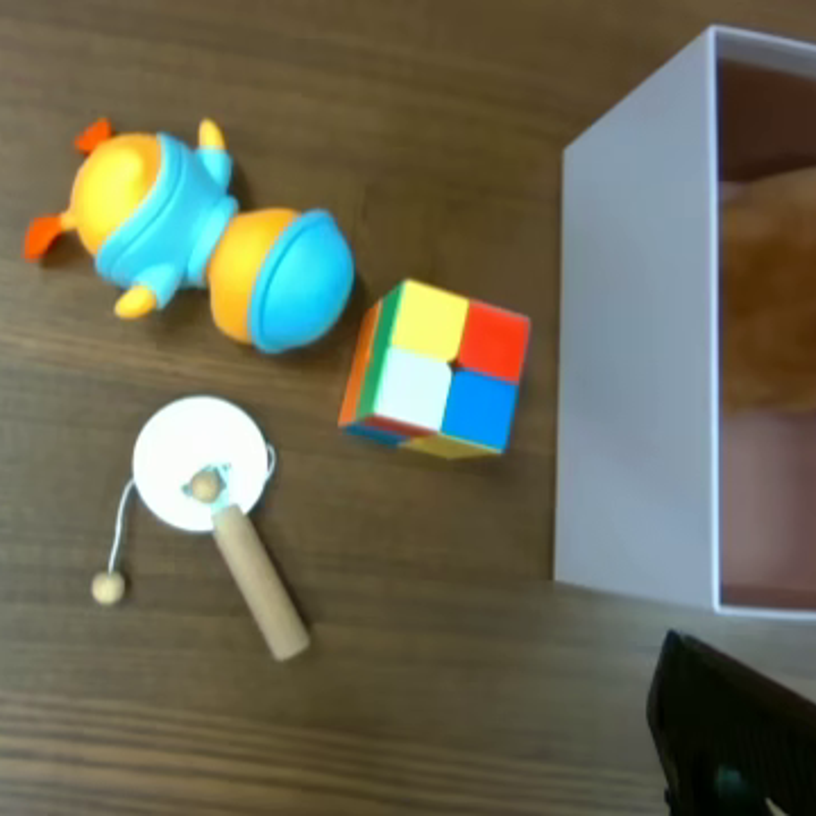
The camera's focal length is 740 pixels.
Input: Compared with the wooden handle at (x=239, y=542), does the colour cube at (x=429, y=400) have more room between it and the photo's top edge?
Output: No
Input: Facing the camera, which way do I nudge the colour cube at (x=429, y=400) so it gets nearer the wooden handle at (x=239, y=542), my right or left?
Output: Right
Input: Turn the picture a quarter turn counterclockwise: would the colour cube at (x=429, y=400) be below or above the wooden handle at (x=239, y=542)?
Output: Above
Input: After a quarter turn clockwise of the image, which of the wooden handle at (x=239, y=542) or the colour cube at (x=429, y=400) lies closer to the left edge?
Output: The wooden handle
